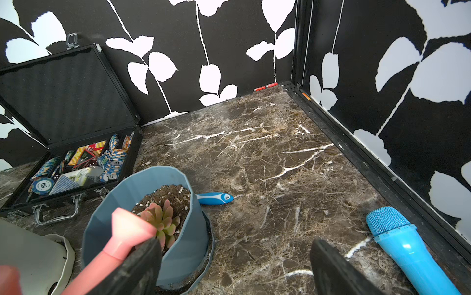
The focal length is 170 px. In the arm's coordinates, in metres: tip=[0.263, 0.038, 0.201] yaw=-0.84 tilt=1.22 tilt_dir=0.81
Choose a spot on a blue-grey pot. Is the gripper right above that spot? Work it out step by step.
Blue-grey pot: at (183, 245)
Going straight down, the gripper lands at: (261, 289)
Offset right in the image ≈ -0.074 m
Offset up in the image ≈ 0.026 m
Image right, in the arm's axes = (cos(yaw), sin(yaw)) = (cos(-0.84), sin(-0.84)) = (0.667, -0.745)
Image up, in the arm's axes = (-sin(yaw), cos(yaw)) = (0.745, 0.667)
Move = offset right * image right + offset up * image up = -0.074 * (0.667, -0.745) + 0.026 * (0.745, 0.667) = (-0.030, 0.072) m
Target = tip + move = (0.263, 0.038) + (-0.030, 0.072) = (0.233, 0.110) m
Length of the move = sqrt((-0.030)^2 + 0.072^2) = 0.078 m
Lined up (within 0.02 m)? 0.078 >= 0.02, so no
